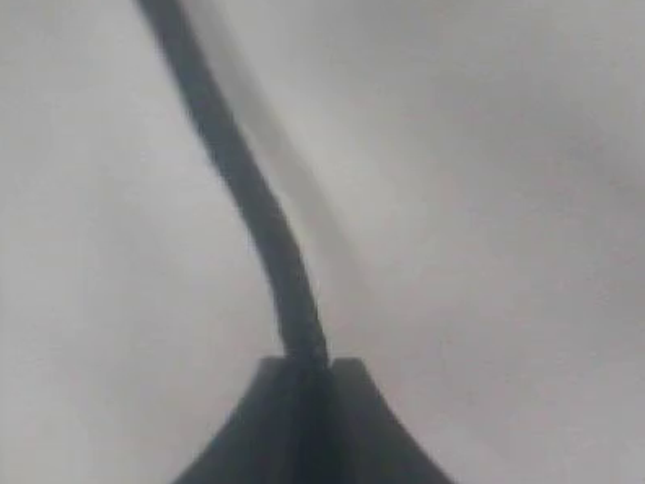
The camera is separated from the spot at pixel (271, 390) by one hundred three millimetres.
The spot at pixel (380, 444) appears at a camera distance of ninety millimetres.
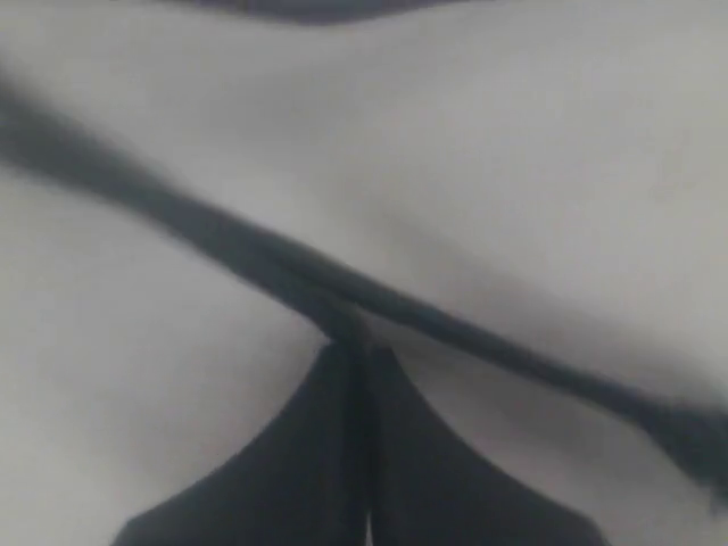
The camera is separated from the spot at pixel (656, 75) by one hundred twenty-four millimetres.
The spot at pixel (213, 207) appears at a camera distance of one hundred thirty-two millimetres.
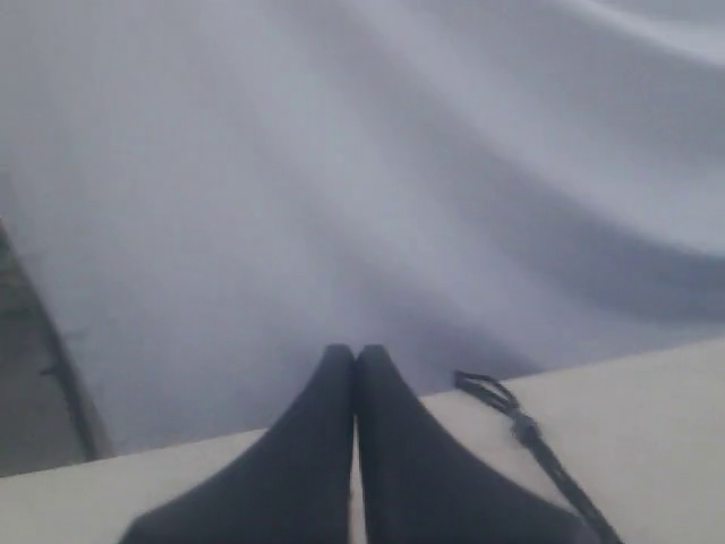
The camera is separated from the spot at pixel (423, 474) by sixty-eight millimetres.
The spot at pixel (314, 287) appears at a camera distance of four hundred thirty-two millimetres.
